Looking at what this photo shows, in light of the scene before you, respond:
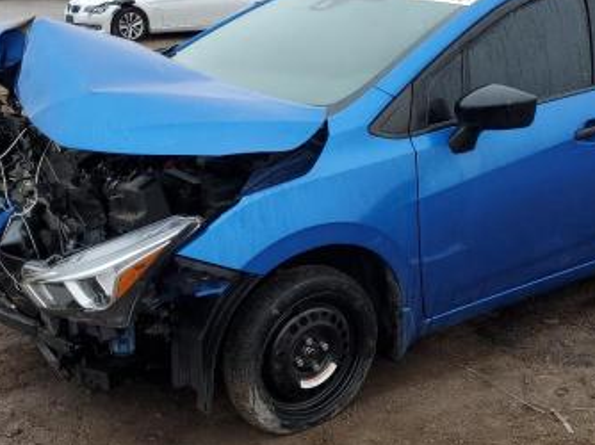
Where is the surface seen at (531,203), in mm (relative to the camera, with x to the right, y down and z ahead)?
(988, -79, 3694)

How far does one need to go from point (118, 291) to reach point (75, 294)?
6.2 inches

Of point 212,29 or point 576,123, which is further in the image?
point 212,29

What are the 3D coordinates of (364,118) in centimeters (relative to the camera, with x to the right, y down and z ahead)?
(25, -39, 334)

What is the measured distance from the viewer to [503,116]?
324 centimetres

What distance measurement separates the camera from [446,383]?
3.82 metres

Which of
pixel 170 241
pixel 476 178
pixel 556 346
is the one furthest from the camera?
pixel 556 346

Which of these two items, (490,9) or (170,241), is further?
(490,9)

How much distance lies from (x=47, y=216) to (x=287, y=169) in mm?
943

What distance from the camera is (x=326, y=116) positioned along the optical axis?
131 inches

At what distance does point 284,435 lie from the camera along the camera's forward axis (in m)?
3.42

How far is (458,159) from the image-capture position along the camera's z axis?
3.47 meters

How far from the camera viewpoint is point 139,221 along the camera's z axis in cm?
312

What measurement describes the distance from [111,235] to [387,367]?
1439 millimetres

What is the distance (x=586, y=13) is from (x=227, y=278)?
222cm

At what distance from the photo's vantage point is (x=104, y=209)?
3.26m

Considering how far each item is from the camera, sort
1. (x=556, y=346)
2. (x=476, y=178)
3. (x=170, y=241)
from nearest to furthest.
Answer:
(x=170, y=241) < (x=476, y=178) < (x=556, y=346)

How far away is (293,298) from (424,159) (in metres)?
0.75

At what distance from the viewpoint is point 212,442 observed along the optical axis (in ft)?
11.3

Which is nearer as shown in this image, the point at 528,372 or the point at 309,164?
the point at 309,164

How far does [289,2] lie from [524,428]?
241 cm

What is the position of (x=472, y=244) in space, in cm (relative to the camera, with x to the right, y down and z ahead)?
(71, 9, 357)

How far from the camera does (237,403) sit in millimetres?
3285
